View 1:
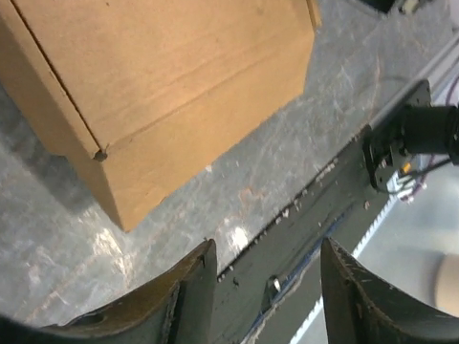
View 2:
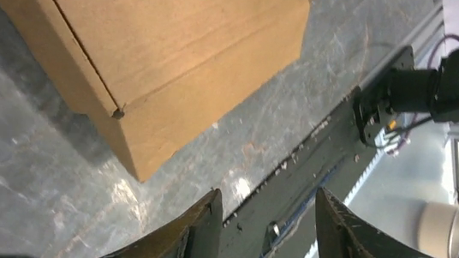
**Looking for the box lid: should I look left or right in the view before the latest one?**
Left

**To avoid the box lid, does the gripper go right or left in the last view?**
Right

